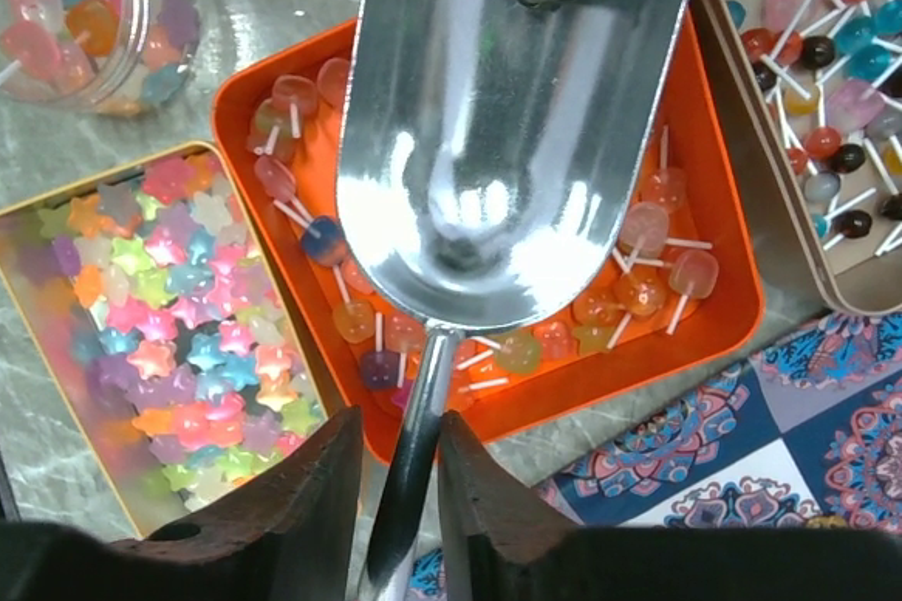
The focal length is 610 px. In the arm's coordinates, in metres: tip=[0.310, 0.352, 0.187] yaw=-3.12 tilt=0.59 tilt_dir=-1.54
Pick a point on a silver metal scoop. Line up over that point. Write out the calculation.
Silver metal scoop: at (502, 112)
Where the gripper would land: (397, 424)
Gap right in the picture ≈ 0.023 m
Gap up in the picture ≈ 0.071 m
Picture right, in the arm's axes = (cos(yaw), sin(yaw)) = (cos(-3.12), sin(-3.12)) = (-1.000, -0.022)
Picture up, in the arm's axes = (-sin(yaw), cos(yaw)) = (0.022, -1.000)
Move = gap right × picture right + gap up × picture up = 0.023 × (-1.000, -0.022) + 0.071 × (0.022, -1.000) = (-0.021, -0.072) m
Goal = tip + move = (0.310, 0.352) + (-0.021, -0.072) = (0.289, 0.280) m
Length of the move = √((-0.021)² + (-0.072)²) = 0.075 m
Already lined up (within 0.02 m)? 0.075 ≥ 0.02, so no
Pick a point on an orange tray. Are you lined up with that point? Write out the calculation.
Orange tray: at (714, 327)
Where the gripper would land: (397, 424)
Gap right in the picture ≈ 0.138 m
Gap up in the picture ≈ -0.010 m (measured in the arm's xy plane; from this camera angle, the point appears above the landing spot)
Picture right, in the arm's axes = (cos(yaw), sin(yaw)) = (cos(-3.12), sin(-3.12)) = (-1.000, -0.022)
Picture up, in the arm's axes = (-sin(yaw), cos(yaw)) = (0.022, -1.000)
Move = gap right × picture right + gap up × picture up = 0.138 × (-1.000, -0.022) + (-0.010) × (0.022, -1.000) = (-0.138, 0.007) m
Goal = tip + move = (0.310, 0.352) + (-0.138, 0.007) = (0.172, 0.359) m
Length of the move = √((-0.138)² + 0.007²) = 0.138 m
Lined up (within 0.02 m)? 0.138 ≥ 0.02, so no
